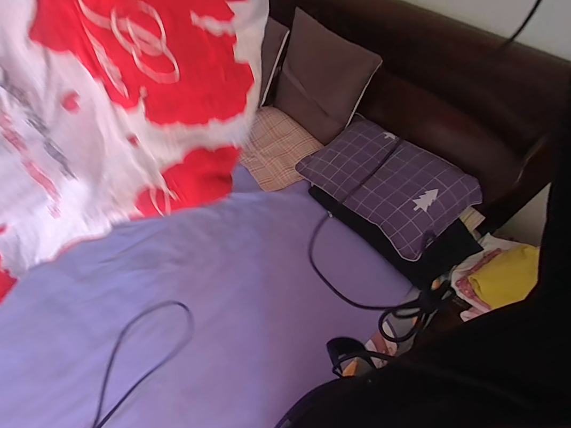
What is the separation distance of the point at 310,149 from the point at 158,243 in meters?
0.689

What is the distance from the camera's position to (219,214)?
43.01 inches

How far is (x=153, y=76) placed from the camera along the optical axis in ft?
2.173

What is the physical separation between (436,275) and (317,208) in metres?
0.462

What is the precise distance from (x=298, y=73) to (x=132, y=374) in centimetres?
116.7

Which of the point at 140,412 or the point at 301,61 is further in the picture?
the point at 301,61

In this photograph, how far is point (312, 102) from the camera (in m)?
1.219

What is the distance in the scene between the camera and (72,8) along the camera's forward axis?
1.842 feet

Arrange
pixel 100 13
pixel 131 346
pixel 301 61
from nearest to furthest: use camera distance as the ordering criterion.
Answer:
pixel 100 13 → pixel 131 346 → pixel 301 61

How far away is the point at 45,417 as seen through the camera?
2.455ft

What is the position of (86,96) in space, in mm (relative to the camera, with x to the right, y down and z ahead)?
(-455, -269, 686)

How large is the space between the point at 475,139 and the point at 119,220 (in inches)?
45.44

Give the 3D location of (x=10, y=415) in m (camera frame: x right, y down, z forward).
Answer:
(-0.681, 0.501, 0.743)

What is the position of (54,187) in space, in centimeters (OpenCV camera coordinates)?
(-50.9, -5.8, 66.0)

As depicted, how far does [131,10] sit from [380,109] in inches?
42.62

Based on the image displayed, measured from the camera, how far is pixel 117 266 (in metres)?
0.983

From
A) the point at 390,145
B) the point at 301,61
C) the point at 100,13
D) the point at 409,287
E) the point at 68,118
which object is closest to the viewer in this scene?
the point at 100,13

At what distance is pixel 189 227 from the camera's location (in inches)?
42.36

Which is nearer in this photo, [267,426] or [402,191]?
[267,426]

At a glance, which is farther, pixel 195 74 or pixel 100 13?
pixel 195 74

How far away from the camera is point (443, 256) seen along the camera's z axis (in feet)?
3.228

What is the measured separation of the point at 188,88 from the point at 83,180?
1.086ft

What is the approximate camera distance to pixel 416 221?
0.949m
